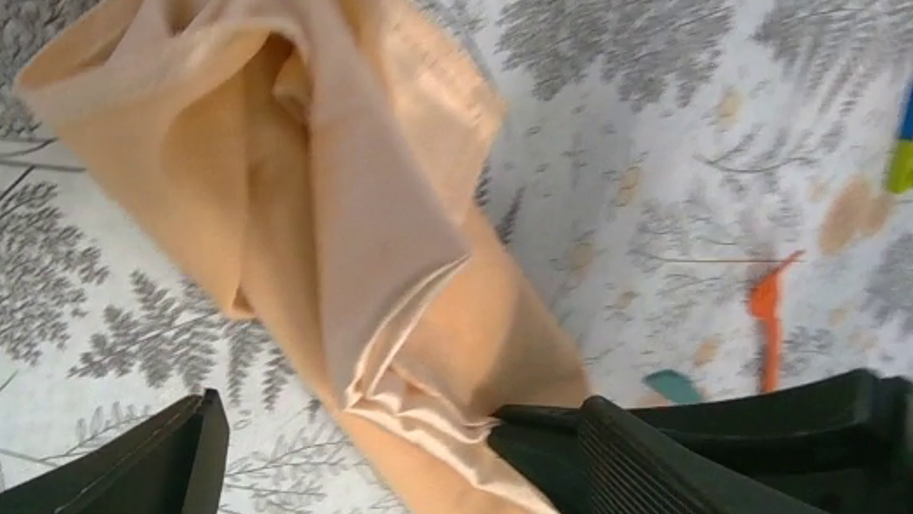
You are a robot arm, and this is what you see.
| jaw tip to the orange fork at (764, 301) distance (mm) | 315 |
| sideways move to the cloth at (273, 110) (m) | 0.029 left |
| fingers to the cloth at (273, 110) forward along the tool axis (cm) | 6.5 |
